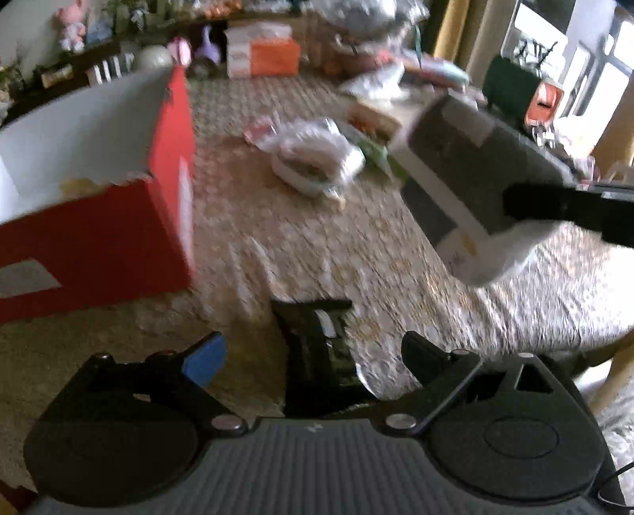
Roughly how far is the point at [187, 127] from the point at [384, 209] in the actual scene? 21.2 centimetres
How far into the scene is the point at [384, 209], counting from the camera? 27.5 centimetres
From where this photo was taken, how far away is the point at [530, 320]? 21.5 centimetres
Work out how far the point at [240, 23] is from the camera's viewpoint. 112.7 centimetres
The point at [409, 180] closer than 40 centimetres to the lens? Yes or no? Yes
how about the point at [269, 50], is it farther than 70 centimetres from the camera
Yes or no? No
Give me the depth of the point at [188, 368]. 9.0 centimetres
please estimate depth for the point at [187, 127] 25.4 centimetres
